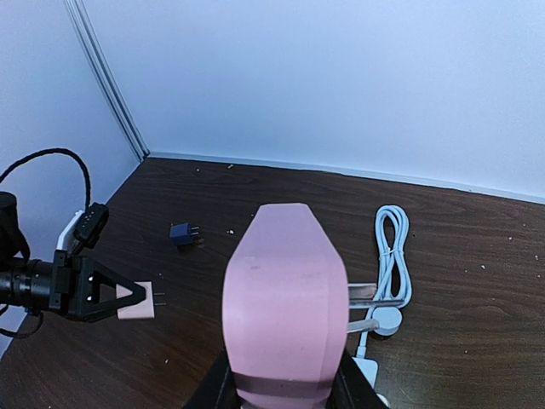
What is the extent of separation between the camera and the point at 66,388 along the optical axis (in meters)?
0.308

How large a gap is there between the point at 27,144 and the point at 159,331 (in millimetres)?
479

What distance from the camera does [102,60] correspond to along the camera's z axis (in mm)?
565

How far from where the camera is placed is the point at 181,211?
54.7cm

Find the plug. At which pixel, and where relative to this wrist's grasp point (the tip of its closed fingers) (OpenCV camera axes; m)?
(146, 311), offset (-0.145, 0.065, 0.190)

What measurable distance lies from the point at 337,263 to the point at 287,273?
13mm

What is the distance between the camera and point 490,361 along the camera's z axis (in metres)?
0.257

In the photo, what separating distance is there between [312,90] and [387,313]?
14.56 inches

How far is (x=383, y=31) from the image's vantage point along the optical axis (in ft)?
1.174

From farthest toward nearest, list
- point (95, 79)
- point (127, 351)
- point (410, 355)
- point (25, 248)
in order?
point (95, 79) → point (127, 351) → point (410, 355) → point (25, 248)

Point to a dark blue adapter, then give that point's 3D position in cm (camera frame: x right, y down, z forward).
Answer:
[184,233], at (-15.4, 5.2, 46.5)

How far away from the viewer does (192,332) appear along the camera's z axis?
1.208 feet

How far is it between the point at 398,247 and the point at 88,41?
2.562 ft

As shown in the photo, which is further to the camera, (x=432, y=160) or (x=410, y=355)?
(x=432, y=160)

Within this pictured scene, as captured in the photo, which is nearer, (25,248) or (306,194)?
(25,248)

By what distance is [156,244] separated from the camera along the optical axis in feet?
1.630

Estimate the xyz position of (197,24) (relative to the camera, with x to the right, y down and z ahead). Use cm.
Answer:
(-14.6, -32.6, 44.7)

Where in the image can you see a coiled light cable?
(391, 250)

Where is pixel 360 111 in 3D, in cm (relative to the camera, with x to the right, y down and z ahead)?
(14.4, -15.7, 46.7)

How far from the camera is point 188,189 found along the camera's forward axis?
1.936 feet
